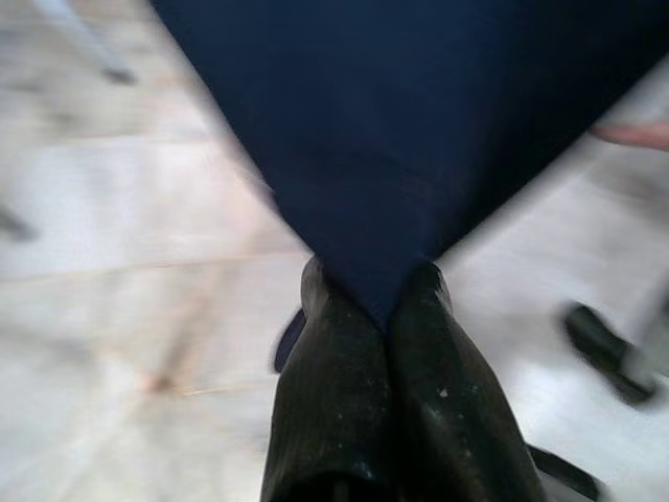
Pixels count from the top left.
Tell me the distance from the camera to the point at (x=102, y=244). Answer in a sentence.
I'd say 82.9 centimetres.
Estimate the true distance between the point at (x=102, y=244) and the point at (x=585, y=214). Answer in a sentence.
I get 93.7 centimetres.
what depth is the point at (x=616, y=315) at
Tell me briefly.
Depth: 73.3 centimetres.
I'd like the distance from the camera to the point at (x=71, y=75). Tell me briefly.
Maybe 91.4 centimetres.
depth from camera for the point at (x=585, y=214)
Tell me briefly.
81.3 centimetres.
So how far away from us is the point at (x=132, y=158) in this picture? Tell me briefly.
Estimated at 85.9 centimetres.
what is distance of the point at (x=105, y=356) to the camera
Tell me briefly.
Somewhere near 78.3 centimetres.
